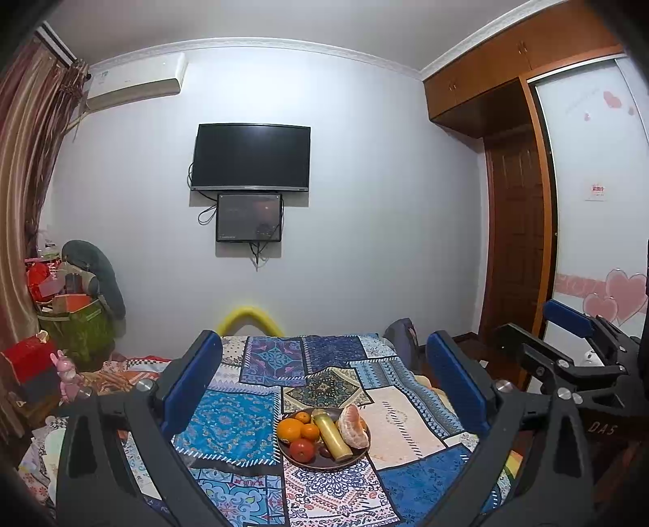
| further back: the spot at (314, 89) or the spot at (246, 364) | The spot at (314, 89). |
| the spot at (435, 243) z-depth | 1.9 m. |
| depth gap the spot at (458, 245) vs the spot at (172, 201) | 0.7 m. |
